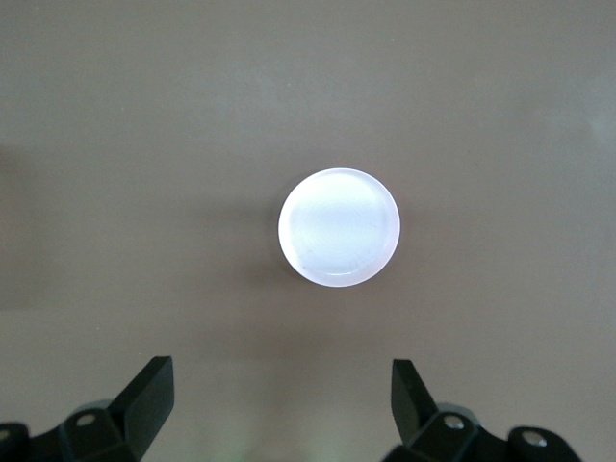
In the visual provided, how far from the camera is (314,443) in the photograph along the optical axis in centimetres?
67.1

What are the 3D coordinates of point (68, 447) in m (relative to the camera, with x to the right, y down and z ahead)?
(-0.062, 0.055, 0.095)

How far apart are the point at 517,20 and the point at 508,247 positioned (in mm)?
340

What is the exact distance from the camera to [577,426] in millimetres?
688

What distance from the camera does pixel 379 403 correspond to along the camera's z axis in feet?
2.17

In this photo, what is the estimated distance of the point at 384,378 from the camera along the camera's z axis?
0.65 m

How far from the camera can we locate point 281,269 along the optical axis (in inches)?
23.50

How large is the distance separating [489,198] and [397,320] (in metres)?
0.25

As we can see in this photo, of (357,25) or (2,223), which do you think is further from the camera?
(2,223)

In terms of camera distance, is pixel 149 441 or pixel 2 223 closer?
pixel 149 441

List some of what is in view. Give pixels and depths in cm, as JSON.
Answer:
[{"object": "pink plate", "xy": [339, 228], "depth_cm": 58.2}]

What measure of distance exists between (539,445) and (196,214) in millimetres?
538

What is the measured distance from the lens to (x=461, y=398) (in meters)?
0.67

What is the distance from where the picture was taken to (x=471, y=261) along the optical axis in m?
0.61

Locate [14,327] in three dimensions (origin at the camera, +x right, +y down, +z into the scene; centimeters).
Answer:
(-47.8, 15.4, 59.7)

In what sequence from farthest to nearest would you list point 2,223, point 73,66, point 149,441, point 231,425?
point 231,425
point 2,223
point 73,66
point 149,441

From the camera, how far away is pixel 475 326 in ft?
2.08

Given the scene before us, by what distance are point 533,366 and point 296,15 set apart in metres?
0.70
